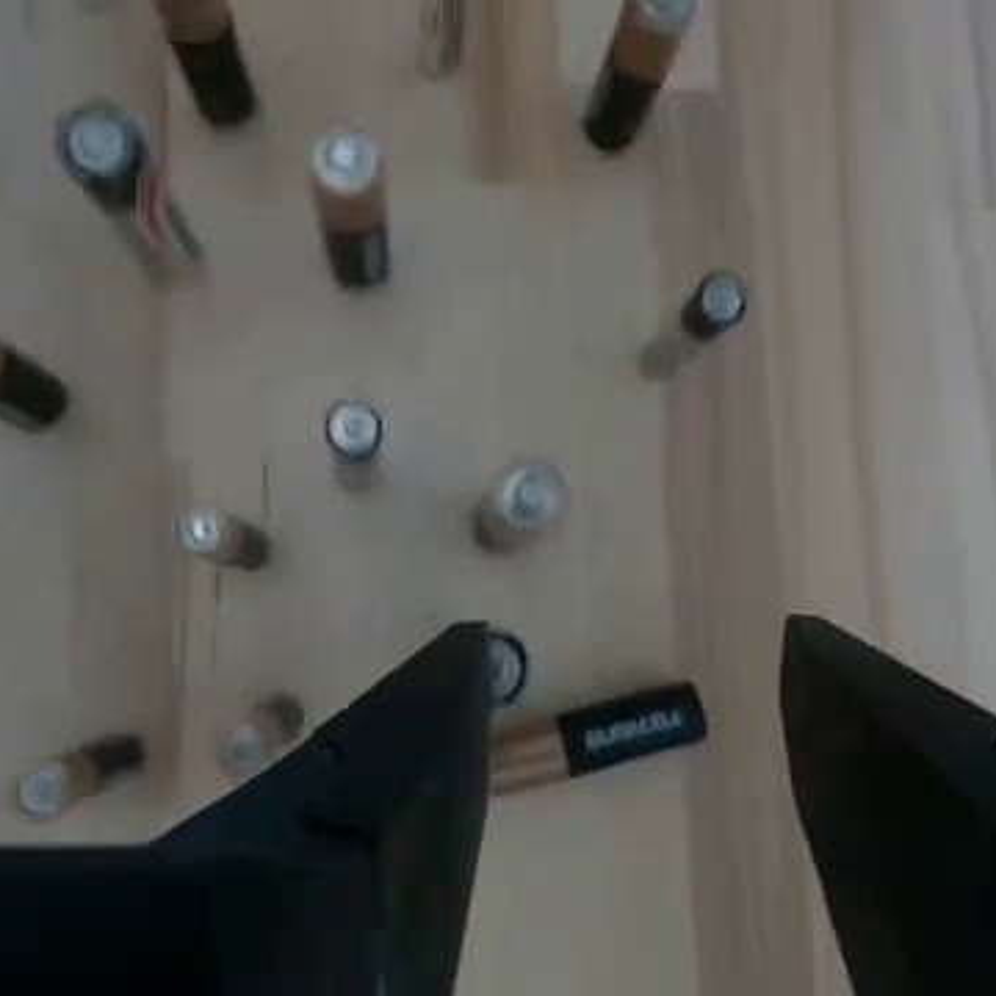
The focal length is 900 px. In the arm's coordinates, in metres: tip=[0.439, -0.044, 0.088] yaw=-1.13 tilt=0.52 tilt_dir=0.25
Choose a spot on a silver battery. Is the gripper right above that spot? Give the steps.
Silver battery: pixel (521, 507)
Spot straight below the gripper: (533, 652)
Error right in the picture ≈ -0.007 m
Error up in the picture ≈ 0.024 m
Picture right, in the arm's axes = (cos(yaw), sin(yaw)) = (cos(-1.13), sin(-1.13)) = (0.427, -0.904)
Picture up, in the arm's axes = (-sin(yaw), cos(yaw)) = (0.904, 0.427)
Move = error right × picture right + error up × picture up = -0.007 × (0.427, -0.904) + 0.024 × (0.904, 0.427) = (0.019, 0.017) m
Target = tip + move = (0.439, -0.044) + (0.019, 0.017) = (0.458, -0.027) m
Length of the move = √(0.019² + 0.017²) = 0.025 m
Lined up (within 0.02 m)? 0.025 ≥ 0.02, so no
